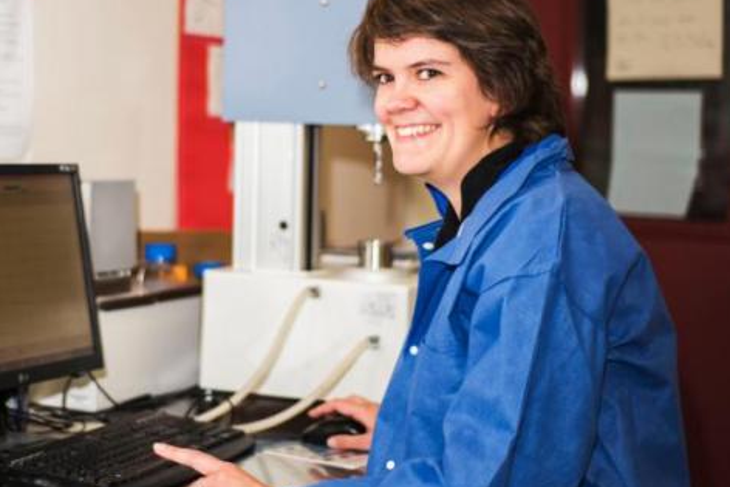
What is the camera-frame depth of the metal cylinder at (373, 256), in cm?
238.7
